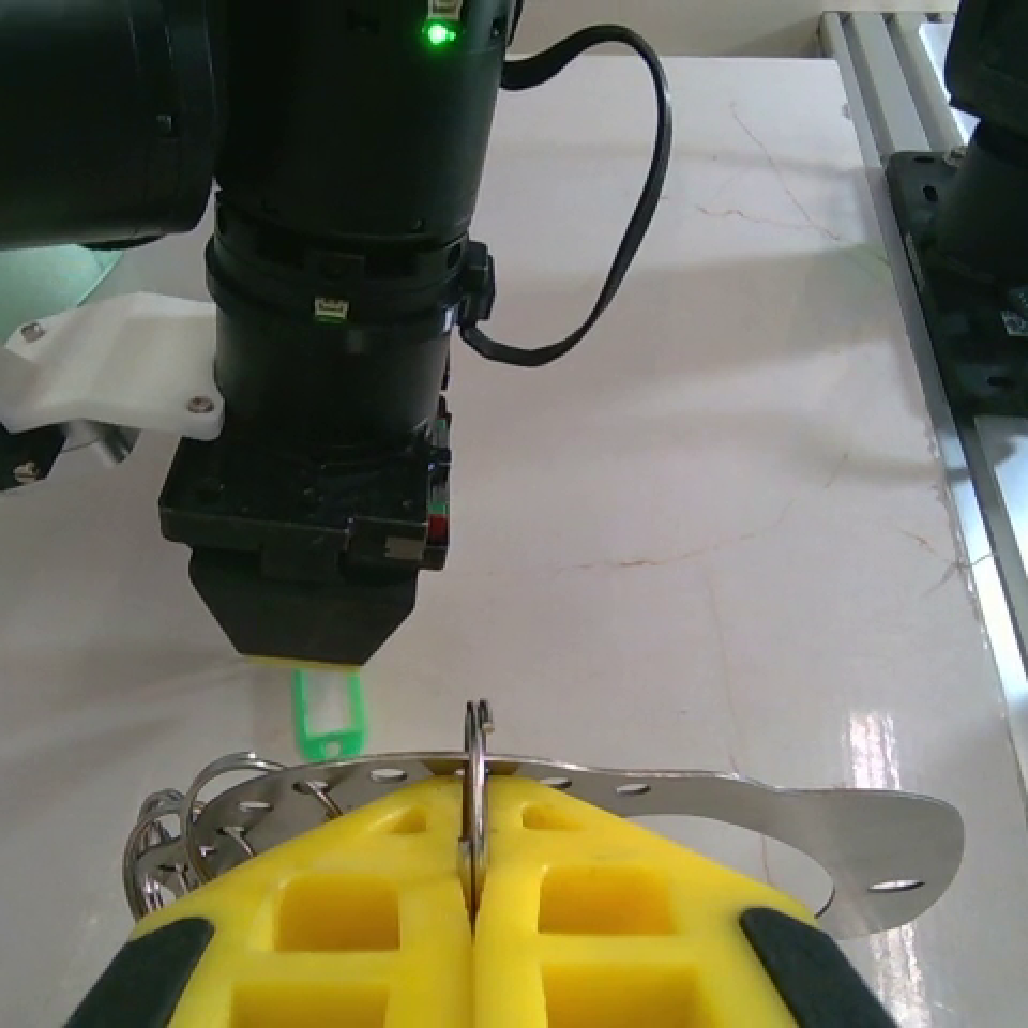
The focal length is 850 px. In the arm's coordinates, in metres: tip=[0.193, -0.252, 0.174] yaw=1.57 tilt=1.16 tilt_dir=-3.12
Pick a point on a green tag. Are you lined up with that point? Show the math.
Green tag: pixel (328, 714)
Where the gripper would land if it went straight down: below the picture
Gap right in the picture ≈ -0.059 m
Gap up in the picture ≈ 0.096 m
Picture right, in the arm's axes = (cos(yaw), sin(yaw)) = (cos(1.57), sin(1.57)) = (0.001, 1.000)
Picture up, in the arm's axes = (-sin(yaw), cos(yaw)) = (-1.000, 0.001)
Move = gap right × picture right + gap up × picture up = -0.059 × (0.001, 1.000) + 0.096 × (-1.000, 0.001) = (-0.096, -0.059) m
Goal = tip + move = (0.193, -0.252) + (-0.096, -0.059) = (0.097, -0.311) m
Distance to move = √((-0.096)² + (-0.059)²) = 0.113 m
Lined up (within 0.02 m)? 0.113 ≥ 0.02, so no
